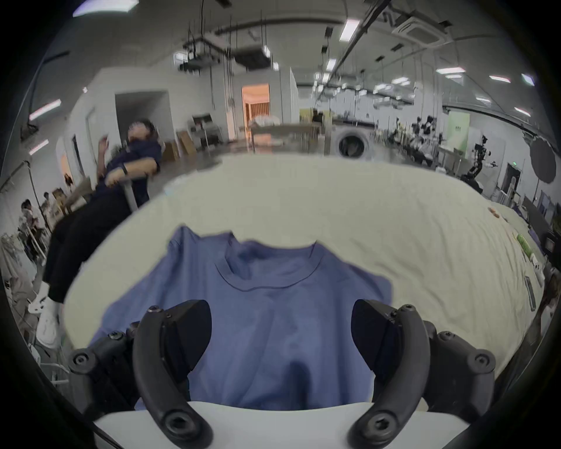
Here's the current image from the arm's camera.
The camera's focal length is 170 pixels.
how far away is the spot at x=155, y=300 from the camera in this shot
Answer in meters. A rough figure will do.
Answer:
0.19 m
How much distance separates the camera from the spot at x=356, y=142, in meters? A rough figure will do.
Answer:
1.88 m
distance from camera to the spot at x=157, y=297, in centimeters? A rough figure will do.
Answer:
20 cm
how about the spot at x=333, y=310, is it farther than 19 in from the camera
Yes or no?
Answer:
no
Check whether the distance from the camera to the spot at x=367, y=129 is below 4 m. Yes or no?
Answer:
yes
